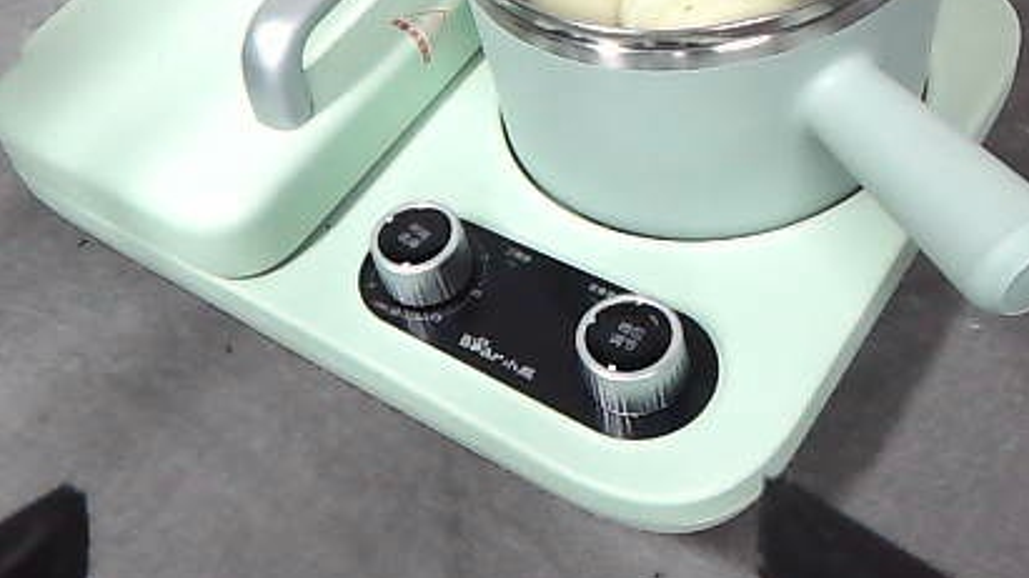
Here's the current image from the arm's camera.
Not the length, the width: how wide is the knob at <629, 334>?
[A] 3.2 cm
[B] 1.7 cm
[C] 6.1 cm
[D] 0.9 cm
A
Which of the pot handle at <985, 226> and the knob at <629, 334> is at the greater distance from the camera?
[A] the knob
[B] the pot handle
A
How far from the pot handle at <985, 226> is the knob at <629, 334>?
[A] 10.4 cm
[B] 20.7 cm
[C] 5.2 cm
A
